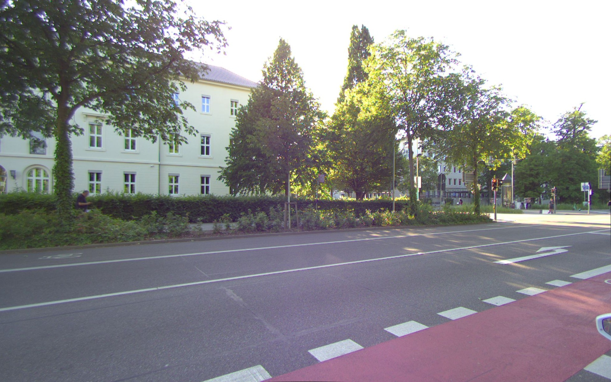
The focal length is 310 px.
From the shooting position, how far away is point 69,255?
8149 mm

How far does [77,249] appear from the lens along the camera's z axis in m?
9.14

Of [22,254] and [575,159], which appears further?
[575,159]

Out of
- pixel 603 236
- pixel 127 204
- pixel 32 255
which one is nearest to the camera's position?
pixel 32 255

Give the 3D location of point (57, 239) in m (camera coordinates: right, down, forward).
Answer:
(-7.79, 1.39, 9.76)

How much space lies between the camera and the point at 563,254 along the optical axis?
8173 mm

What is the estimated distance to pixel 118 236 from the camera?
35.1ft

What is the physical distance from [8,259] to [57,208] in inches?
123

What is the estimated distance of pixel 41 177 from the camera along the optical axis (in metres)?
26.1

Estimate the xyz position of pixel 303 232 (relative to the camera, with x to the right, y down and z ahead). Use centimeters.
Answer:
(-18, 163, 1343)

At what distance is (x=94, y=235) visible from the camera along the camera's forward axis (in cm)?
1041

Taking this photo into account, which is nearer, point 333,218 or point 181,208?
point 333,218

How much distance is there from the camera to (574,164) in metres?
51.5

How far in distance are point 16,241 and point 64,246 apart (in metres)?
1.29

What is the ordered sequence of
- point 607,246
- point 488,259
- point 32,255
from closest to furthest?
point 488,259
point 32,255
point 607,246

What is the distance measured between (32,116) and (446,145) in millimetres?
22825

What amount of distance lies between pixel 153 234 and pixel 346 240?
6.98m

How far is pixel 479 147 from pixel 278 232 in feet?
49.9

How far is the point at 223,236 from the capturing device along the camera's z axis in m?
12.1

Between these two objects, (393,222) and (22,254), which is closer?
(22,254)

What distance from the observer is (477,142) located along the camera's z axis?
67.4 ft

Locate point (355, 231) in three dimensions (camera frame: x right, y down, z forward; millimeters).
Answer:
(2117, 1627, 13959)

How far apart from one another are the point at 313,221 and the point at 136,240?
828cm
